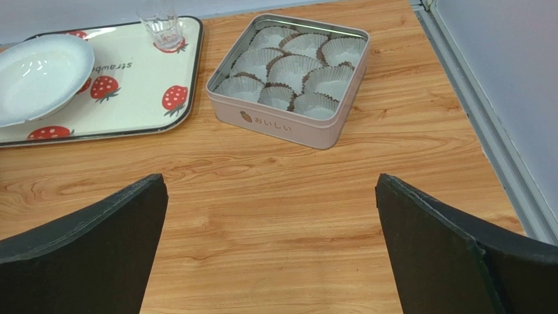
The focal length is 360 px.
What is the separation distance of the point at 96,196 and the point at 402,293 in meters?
0.44

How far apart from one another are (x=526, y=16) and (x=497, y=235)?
1.590ft

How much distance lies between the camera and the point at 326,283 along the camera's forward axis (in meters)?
0.38

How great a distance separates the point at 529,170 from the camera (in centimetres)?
48.7

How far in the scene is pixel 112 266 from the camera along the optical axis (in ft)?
0.34

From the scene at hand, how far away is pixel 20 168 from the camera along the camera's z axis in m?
0.51

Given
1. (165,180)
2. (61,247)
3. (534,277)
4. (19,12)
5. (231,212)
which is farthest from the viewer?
(19,12)

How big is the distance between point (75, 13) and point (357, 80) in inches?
21.48

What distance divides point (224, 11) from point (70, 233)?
0.67 meters

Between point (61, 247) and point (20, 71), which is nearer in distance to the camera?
point (61, 247)

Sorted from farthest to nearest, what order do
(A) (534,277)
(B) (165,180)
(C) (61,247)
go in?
(B) (165,180) → (C) (61,247) → (A) (534,277)

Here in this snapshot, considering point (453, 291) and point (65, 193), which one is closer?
point (453, 291)

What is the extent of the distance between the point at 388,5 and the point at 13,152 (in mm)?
654

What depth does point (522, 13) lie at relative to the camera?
45.2 centimetres

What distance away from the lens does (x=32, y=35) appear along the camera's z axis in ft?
2.27

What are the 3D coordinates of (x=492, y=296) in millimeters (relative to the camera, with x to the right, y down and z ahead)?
(40, 26, 69)

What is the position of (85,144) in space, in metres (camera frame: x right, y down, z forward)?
(-0.282, -0.018, 0.521)

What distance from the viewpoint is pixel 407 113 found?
0.50 metres

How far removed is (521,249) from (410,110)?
1.493 feet

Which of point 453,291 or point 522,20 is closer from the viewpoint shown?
point 453,291

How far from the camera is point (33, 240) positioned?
0.08 metres

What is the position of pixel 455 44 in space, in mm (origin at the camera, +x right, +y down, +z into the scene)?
(307, -196, 626)

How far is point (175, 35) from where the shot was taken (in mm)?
618
